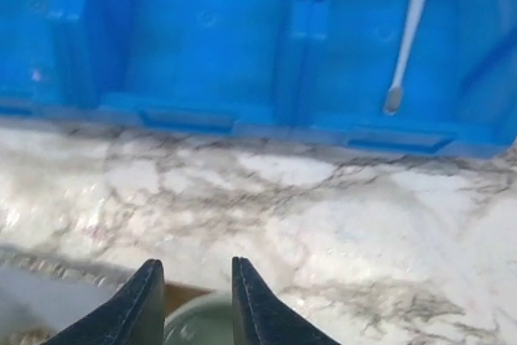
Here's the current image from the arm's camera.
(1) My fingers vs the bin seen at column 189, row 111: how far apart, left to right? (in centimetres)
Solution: 1.3 cm left
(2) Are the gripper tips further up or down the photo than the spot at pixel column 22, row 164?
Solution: Down
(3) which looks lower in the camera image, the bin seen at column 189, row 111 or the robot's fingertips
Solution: The robot's fingertips
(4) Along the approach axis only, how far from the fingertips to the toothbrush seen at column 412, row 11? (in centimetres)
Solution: Approximately 31.0 cm
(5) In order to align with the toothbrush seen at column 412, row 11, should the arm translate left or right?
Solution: Right
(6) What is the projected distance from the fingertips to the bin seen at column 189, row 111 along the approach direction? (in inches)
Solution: Approximately 7.7 in
